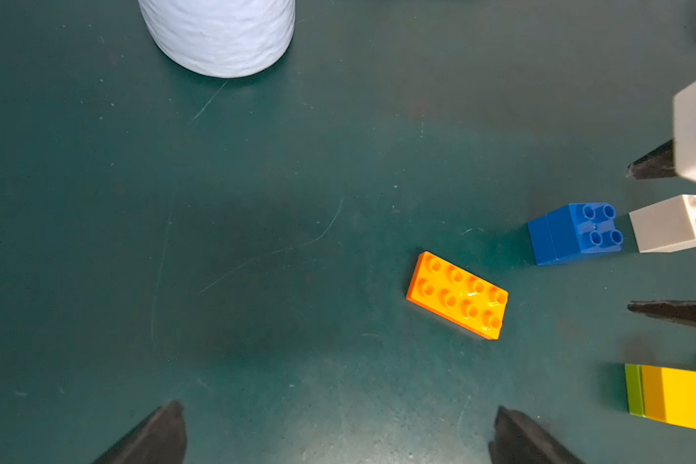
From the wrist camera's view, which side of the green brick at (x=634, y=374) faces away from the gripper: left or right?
right
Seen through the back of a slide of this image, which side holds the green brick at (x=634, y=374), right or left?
left
